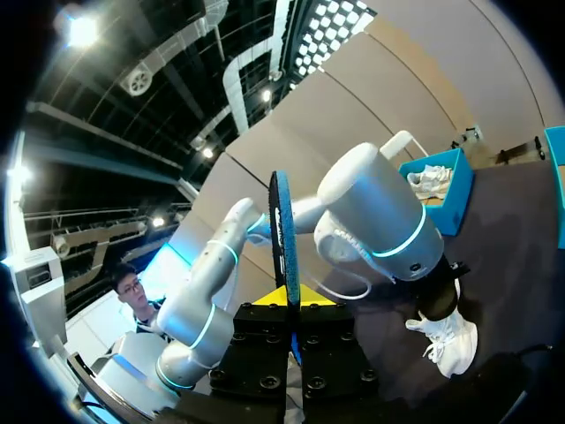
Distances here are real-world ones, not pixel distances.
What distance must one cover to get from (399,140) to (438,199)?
1243 millimetres

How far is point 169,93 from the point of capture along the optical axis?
293.7cm

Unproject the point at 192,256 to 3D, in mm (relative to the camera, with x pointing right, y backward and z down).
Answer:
(-1147, -1813, 438)

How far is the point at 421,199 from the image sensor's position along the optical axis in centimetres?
70.8

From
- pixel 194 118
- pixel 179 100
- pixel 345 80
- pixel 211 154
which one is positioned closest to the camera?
pixel 345 80

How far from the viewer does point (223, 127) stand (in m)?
5.61

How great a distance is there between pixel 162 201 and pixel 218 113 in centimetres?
376.0

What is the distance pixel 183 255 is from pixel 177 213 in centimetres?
544.4

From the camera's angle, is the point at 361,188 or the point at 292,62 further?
the point at 292,62

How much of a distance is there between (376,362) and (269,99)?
22.295 ft

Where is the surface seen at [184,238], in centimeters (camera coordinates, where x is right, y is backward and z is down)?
(-124.4, -181.0, 24.3)

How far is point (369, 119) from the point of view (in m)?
1.75

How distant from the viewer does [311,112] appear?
1754 millimetres

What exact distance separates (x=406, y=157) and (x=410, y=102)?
68.8 cm

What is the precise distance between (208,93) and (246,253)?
497.6 cm

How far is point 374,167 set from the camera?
17.1cm

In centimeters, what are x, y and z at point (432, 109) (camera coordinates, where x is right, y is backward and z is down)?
(165.3, -150.5, -129.4)

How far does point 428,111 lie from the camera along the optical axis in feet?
5.02

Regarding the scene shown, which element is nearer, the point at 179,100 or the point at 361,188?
the point at 361,188

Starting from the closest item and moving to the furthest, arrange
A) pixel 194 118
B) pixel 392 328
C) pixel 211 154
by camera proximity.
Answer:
pixel 392 328
pixel 194 118
pixel 211 154

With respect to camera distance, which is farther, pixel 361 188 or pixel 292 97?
pixel 292 97

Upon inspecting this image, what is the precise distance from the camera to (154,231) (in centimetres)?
560.3

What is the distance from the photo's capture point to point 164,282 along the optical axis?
1.46m
